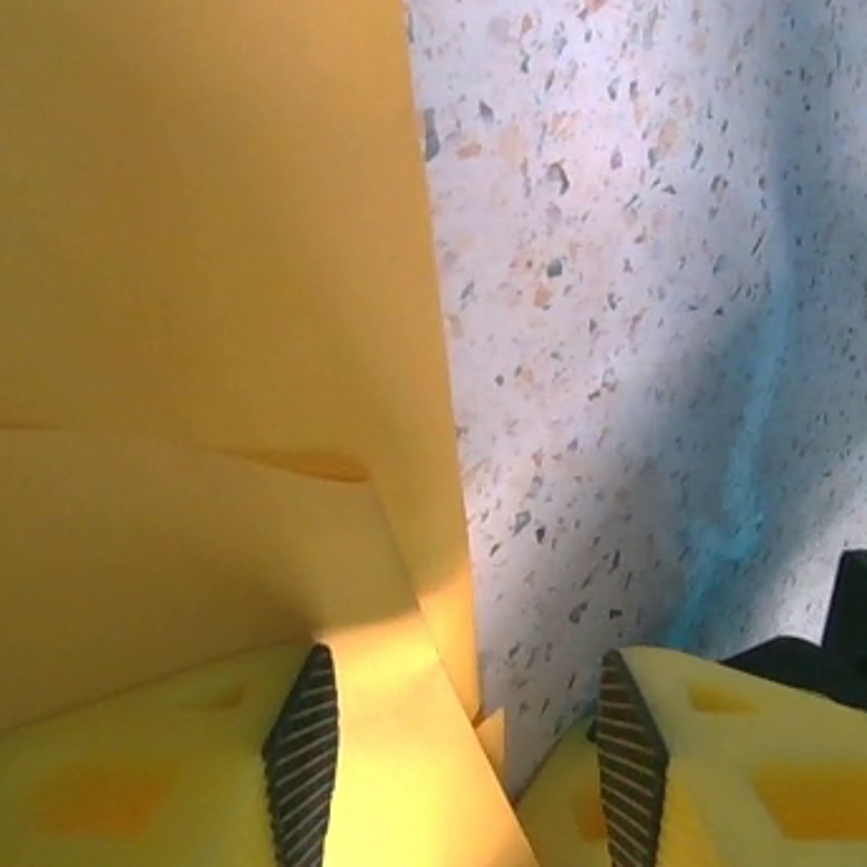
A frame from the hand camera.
- Tell me the horizontal and vertical moves to align the end effector with the paper at pixel x=34, y=134. Give it in mm.
- 28 mm left, 56 mm up
- Report the depth value at the paper at pixel x=34, y=134. Give it in mm.
- 63 mm
